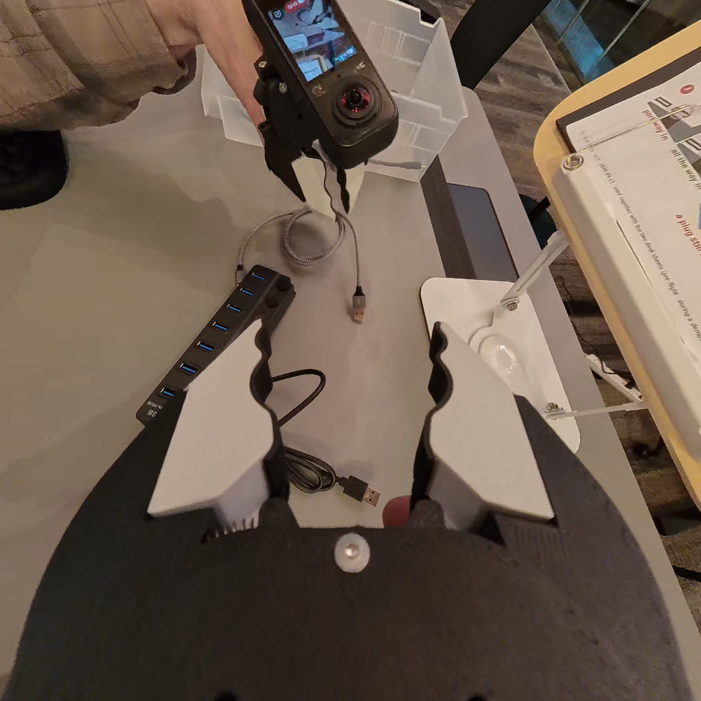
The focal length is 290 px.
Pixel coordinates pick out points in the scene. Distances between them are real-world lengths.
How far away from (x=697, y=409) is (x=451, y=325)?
21.6 cm

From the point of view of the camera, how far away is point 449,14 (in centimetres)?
255.8

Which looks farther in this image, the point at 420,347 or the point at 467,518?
the point at 420,347

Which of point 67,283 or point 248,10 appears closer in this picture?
point 248,10

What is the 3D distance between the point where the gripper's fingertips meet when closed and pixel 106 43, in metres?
0.256

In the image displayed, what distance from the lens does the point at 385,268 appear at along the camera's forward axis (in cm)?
36.1

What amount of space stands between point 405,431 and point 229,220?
11.69 inches

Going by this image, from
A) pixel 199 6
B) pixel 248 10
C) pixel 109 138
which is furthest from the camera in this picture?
pixel 109 138

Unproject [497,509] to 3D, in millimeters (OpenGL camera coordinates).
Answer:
(30, -33, -60)

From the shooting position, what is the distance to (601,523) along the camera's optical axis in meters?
0.058

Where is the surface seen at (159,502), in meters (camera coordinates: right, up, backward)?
(-0.039, -0.031, -0.060)

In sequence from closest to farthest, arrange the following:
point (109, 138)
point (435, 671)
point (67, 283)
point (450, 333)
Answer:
1. point (435, 671)
2. point (450, 333)
3. point (67, 283)
4. point (109, 138)

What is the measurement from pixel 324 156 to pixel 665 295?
1.209 ft

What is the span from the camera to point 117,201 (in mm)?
300

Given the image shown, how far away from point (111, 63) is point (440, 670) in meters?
0.346

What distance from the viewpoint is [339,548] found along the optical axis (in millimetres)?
51

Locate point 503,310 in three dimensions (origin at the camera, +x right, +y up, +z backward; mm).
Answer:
(196, 52, -377)

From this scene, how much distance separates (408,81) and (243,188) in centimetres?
34.4

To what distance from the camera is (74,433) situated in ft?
0.736

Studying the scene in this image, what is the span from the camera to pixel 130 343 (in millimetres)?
257

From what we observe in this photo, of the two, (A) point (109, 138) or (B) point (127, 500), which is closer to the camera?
(B) point (127, 500)

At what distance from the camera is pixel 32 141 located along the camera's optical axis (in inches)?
11.02

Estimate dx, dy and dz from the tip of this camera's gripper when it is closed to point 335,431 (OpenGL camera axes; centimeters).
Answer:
(-1.5, -9.0, -12.3)

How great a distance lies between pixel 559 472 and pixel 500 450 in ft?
0.041

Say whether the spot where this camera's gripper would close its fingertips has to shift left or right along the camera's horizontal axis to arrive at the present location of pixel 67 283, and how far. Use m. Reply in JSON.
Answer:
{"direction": "left", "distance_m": 0.251}

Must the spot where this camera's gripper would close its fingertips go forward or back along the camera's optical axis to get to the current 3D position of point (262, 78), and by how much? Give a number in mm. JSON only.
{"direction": "forward", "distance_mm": 36}

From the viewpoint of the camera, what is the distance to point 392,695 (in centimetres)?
3.6
